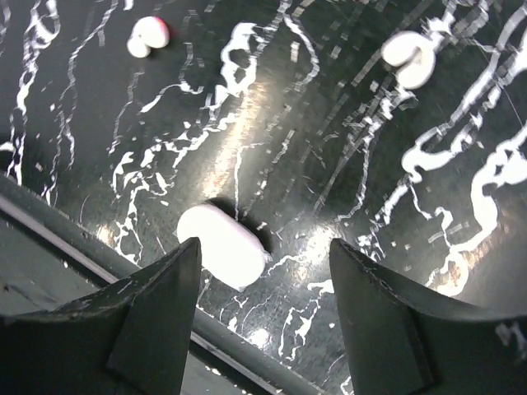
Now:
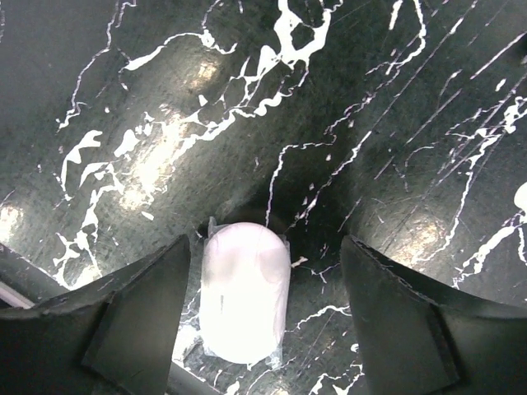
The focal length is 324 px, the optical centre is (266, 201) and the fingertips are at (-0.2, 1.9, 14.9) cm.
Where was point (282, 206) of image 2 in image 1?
[244, 188]
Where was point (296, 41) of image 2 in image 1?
[237, 79]
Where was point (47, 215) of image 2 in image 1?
[108, 209]
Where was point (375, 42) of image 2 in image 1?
[285, 71]
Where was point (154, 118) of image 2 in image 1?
[160, 139]
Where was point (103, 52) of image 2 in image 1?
[128, 104]
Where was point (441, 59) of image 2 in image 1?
[331, 76]
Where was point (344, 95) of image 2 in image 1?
[272, 109]
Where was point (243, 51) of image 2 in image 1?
[206, 90]
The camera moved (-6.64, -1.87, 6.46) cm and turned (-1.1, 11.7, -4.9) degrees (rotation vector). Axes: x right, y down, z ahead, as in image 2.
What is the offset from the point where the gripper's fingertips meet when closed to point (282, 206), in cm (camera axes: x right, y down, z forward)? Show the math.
Match in image 1: (244, 188)
Lens distortion: small
Without the rotation = (244, 188) rotated by (1.1, -11.7, 4.9) degrees = (177, 176)
Parallax in x = 177 - 282 = -105 px
Pixels from centre = 177 - 266 = -89 px
Depth = (focal length * move right - pixels from centre * move ahead) / parallax = (324 * (-6.64) - (-89) * 6.46) / (-105) = (-2151.36 - (-574.94)) / (-105) = -1576.42 / (-105) = 15.0 cm
Right of the camera = (x - centre x) * depth / focal length = (282 - 266) * 15.0 / 324 = 0.7 cm
Down from the camera = (y - centre y) * depth / focal length = (206 - 201) * 15.0 / 324 = 0.2 cm
Offset = (right, down, depth) - fingertips = (0.7, 0.2, 15.0) - (-0.2, 1.9, 14.9) = (0.9, -1.7, 0.1) cm
Would closing now pinch that exact spot? maybe
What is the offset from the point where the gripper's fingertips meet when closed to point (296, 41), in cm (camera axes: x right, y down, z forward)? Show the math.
Match in image 1: (237, 79)
Lens distortion: small
Without the rotation = (237, 79) rotated by (1.1, -11.7, 4.9) degrees = (179, 62)
Parallax in x = 179 - 296 = -117 px
Pixels from centre = 179 - 266 = -87 px
Depth = (focal length * move right - pixels from centre * move ahead) / parallax = (324 * (-6.64) - (-87) * 6.46) / (-117) = (-2151.36 - (-562.02)) / (-117) = -1589.34 / (-117) = 13.6 cm
Right of the camera = (x - centre x) * depth / focal length = (296 - 266) * 13.6 / 324 = 1.3 cm
Down from the camera = (y - centre y) * depth / focal length = (41 - 201) * 13.6 / 324 = -6.7 cm
Offset = (right, down, depth) - fingertips = (1.3, -6.7, 13.6) - (-0.2, 1.9, 14.9) = (1.5, -8.6, -1.3) cm
Would closing now pinch that exact spot? no
